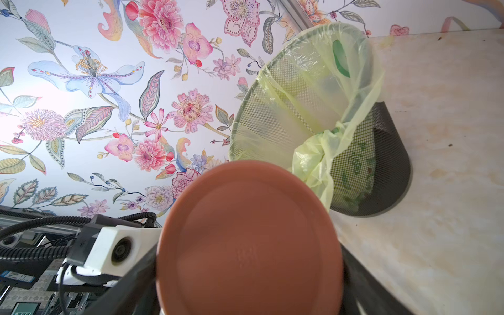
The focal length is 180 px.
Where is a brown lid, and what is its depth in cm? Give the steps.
Position in the image: (249, 251)
Opposite edges: (160, 237), (336, 237)
Apparent size = 336 − 160 = 176 px
True size ≈ 7.8 cm
Depth = focal length × true size ÷ apparent size = 180 × 7.8 ÷ 176 = 8.0 cm
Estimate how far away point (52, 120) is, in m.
0.52
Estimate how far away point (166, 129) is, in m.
0.64
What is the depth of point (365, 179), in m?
0.25
